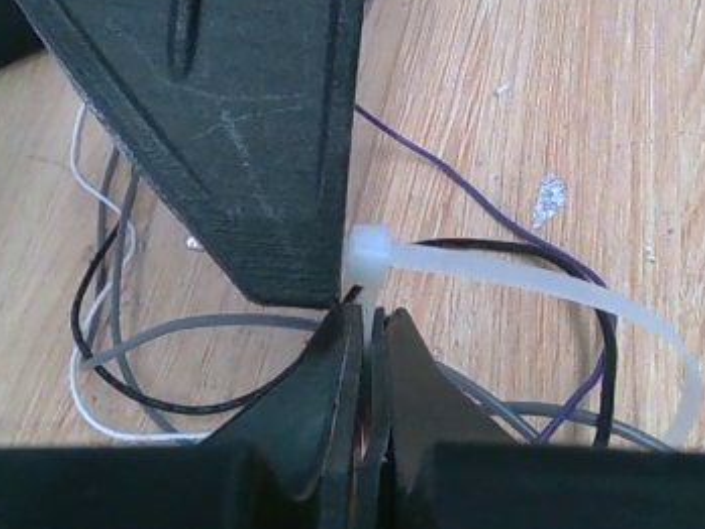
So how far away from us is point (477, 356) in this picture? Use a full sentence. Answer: Point (477, 356) is at a depth of 8.3 inches.
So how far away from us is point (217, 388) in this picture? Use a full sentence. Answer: Point (217, 388) is at a depth of 9.9 inches.
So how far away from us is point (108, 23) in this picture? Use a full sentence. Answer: Point (108, 23) is at a depth of 4.1 inches.
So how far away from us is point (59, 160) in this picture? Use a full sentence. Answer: Point (59, 160) is at a depth of 14.1 inches.
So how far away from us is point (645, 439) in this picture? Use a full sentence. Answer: Point (645, 439) is at a depth of 7.1 inches.
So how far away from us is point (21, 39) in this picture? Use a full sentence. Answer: Point (21, 39) is at a depth of 16.3 inches.
